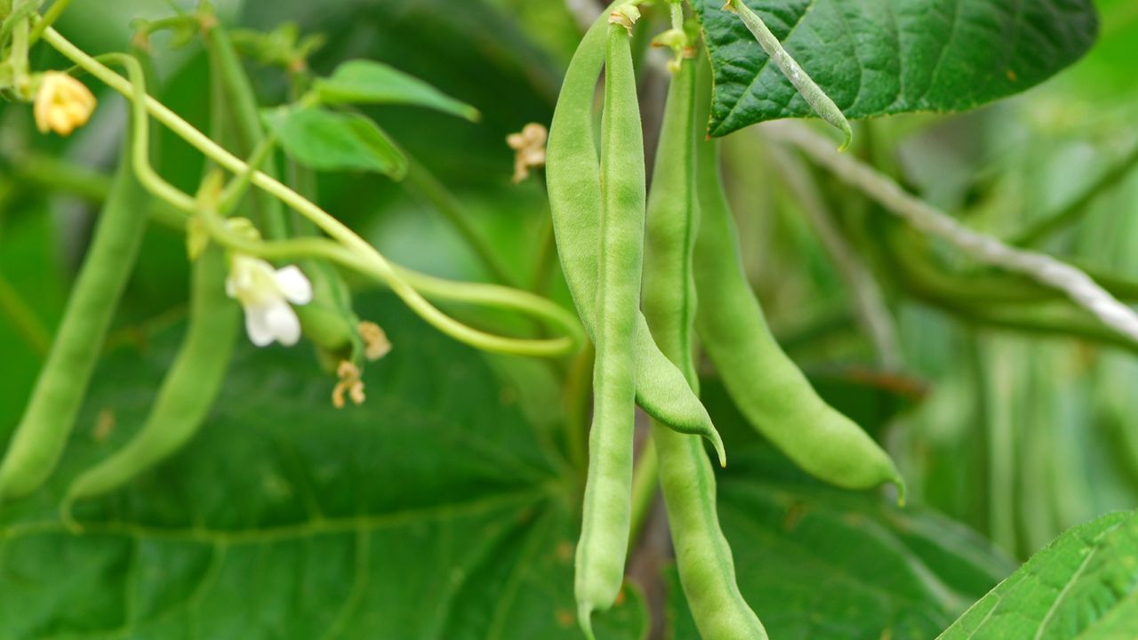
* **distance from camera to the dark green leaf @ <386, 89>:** 42.7 centimetres
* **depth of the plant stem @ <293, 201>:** 40.0 centimetres
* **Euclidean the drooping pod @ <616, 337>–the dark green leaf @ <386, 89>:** 12.1 centimetres
